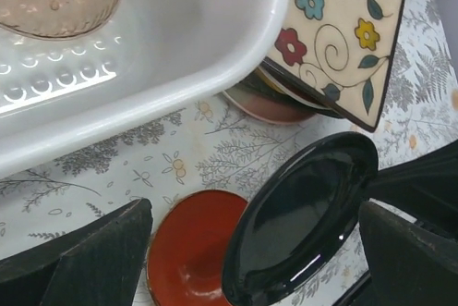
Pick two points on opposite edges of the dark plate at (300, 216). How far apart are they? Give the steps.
Real size ≈ 14.3 cm
Edge pixels: (227, 299), (370, 140)
Apparent size = √((370 - 227)² + (299 - 140)²) = 214 px
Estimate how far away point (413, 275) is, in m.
0.10
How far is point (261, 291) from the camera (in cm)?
25.9
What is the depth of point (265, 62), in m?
0.29
